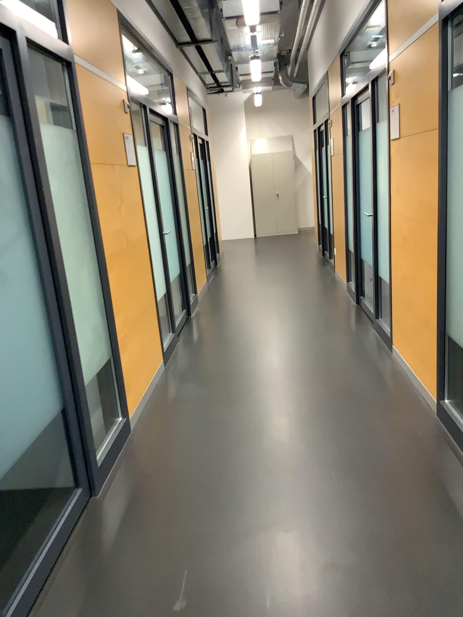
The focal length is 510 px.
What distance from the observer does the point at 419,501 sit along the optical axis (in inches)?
86.7

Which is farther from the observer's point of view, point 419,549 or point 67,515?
point 67,515

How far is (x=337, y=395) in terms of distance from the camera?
331cm

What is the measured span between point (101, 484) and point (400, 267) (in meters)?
2.16

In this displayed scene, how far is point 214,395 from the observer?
3.48m

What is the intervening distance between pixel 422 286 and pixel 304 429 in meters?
1.05

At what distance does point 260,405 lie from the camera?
3266 mm

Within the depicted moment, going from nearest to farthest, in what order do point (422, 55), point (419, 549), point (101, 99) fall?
point (419, 549)
point (422, 55)
point (101, 99)

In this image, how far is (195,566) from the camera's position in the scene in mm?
1945

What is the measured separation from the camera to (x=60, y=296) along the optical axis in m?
2.20

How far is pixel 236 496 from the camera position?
92.7 inches

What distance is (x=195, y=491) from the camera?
7.93 feet

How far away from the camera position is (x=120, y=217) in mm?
3254

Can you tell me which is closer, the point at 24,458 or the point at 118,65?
the point at 24,458

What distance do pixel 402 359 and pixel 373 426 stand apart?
671mm

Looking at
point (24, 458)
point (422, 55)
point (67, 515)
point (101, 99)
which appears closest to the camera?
point (67, 515)

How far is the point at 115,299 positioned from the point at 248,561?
1.69 meters

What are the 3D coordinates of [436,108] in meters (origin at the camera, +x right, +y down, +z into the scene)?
(1.01, -0.95, 2.51)

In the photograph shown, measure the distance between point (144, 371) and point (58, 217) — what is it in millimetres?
1402

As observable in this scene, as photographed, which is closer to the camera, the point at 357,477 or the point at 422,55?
the point at 357,477

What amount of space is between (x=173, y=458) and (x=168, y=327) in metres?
1.98

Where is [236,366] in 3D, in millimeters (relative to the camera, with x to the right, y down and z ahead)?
(45, 502, 3973)

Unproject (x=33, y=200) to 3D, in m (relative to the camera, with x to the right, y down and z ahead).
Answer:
(-0.79, -0.41, 2.05)
